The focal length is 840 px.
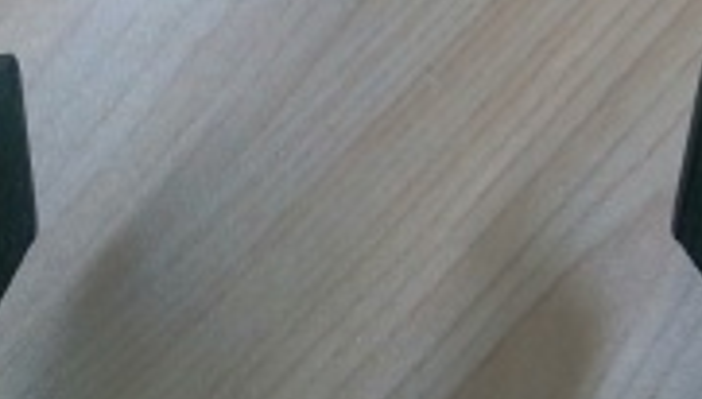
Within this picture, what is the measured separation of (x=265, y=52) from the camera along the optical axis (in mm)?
125

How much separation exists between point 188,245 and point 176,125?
1.8cm

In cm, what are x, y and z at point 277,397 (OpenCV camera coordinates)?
(-1.0, 2.5, 11.2)

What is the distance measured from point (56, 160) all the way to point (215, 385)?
0.127 ft

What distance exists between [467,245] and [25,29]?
73mm

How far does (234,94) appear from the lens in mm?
123

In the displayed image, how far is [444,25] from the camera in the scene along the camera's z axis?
129mm

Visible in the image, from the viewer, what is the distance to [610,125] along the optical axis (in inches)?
4.99

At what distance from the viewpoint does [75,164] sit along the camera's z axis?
118 mm

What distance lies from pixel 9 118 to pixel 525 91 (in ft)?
0.24

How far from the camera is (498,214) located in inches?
4.78

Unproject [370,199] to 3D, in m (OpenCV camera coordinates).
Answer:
(0.002, 0.000, 0.120)

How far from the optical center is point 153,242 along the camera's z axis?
11.6cm

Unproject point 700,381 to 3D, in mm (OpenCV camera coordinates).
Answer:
(46, 24, 117)

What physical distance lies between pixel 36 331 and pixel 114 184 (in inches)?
0.88

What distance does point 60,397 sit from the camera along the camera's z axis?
10.9 cm

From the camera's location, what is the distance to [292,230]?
0.12 meters
